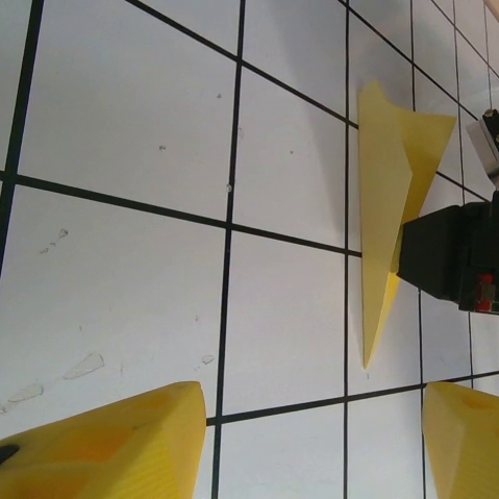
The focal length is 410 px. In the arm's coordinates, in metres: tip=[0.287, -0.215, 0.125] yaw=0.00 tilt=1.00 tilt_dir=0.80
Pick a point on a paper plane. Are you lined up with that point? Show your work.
Paper plane: at (383, 197)
Going straight down, the gripper lands at: (108, 368)
Error right in the image ≈ 0.169 m
Error up in the image ≈ 0.109 m
Image right, in the arm's axes = (cos(yaw), sin(yaw)) = (cos(0.00), sin(0.00)) = (1.000, 0.000)
Image up, in the arm's axes = (-sin(yaw), cos(yaw)) = (0.000, 1.000)
Move = error right × image right + error up × image up = 0.169 × (1.000, 0.000) + 0.109 × (0.000, 1.000) = (0.169, 0.109) m
New position = tip + move = (0.287, -0.215) + (0.169, 0.109) = (0.456, -0.106) m
Distance to move = √(0.169² + 0.109²) = 0.201 m
Lined up (within 0.02 m)? 0.201 ≥ 0.02, so no
